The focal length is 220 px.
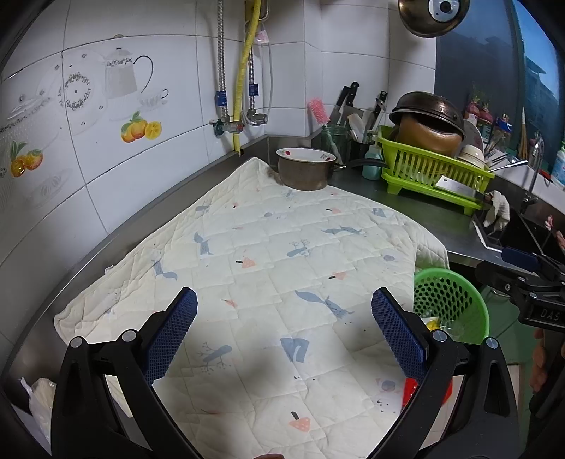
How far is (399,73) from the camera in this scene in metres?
0.614

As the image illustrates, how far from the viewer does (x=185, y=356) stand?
0.254m

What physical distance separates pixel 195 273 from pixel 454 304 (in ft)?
2.177

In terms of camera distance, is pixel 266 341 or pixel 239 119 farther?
pixel 239 119

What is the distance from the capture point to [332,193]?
626 mm

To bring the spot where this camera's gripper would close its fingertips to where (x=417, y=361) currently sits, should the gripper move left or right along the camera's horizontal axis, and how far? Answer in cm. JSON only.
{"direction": "right", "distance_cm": 5.1}

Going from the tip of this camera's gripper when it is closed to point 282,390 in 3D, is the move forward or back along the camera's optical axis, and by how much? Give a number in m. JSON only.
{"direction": "forward", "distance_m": 0.095}

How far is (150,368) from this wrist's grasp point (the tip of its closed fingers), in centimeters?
9.0

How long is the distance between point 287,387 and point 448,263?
0.492 m

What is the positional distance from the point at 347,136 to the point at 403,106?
0.259 m

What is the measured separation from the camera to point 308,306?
1.096 ft

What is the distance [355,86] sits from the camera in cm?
71.2

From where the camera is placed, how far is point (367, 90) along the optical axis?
71.3cm

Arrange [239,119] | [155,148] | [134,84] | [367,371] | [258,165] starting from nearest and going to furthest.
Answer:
1. [367,371]
2. [134,84]
3. [155,148]
4. [239,119]
5. [258,165]

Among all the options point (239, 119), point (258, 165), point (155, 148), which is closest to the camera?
point (155, 148)

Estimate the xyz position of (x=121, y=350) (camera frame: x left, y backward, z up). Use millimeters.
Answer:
(61, -54, -46)

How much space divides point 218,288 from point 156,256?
0.505 feet

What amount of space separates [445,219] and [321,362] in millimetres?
563

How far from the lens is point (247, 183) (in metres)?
0.651

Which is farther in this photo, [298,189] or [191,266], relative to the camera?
[298,189]

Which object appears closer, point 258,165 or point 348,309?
point 348,309

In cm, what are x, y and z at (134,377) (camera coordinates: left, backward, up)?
(4.9, -4.5, -4.9)

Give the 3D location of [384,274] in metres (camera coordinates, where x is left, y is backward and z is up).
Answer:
(-0.191, -0.379, -0.089)

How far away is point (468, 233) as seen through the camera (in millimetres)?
477

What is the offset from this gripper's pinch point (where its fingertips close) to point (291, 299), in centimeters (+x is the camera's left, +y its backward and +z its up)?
(-1.1, -21.5, -8.4)

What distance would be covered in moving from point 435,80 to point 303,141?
0.629 m

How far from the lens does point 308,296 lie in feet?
1.150
